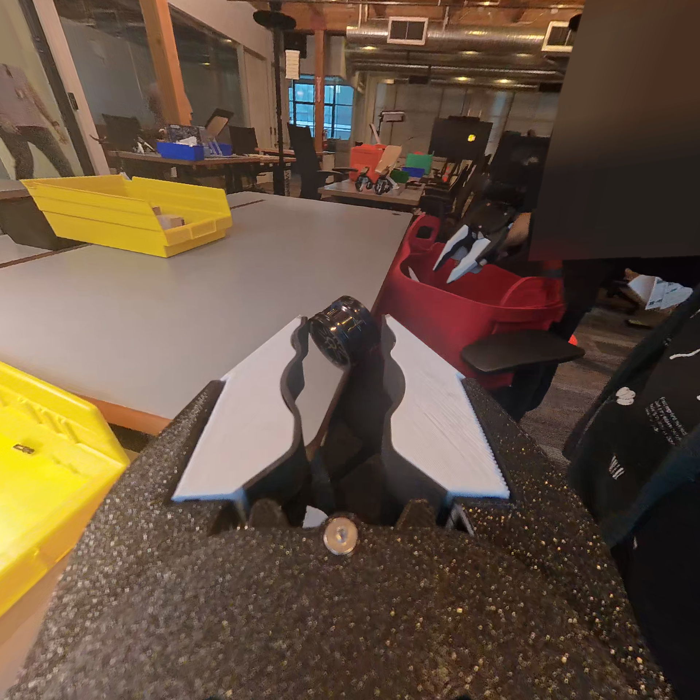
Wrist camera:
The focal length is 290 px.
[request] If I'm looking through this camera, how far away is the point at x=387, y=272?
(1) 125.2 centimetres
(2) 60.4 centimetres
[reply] (2)
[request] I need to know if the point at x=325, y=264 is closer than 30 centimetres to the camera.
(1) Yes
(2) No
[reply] (2)
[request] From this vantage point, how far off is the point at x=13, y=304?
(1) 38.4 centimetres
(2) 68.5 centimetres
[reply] (1)
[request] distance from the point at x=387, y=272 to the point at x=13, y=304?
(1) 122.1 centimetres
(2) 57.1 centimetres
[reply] (2)
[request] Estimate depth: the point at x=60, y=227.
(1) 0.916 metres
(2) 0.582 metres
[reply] (2)
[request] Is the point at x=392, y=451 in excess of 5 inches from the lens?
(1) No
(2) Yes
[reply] (1)
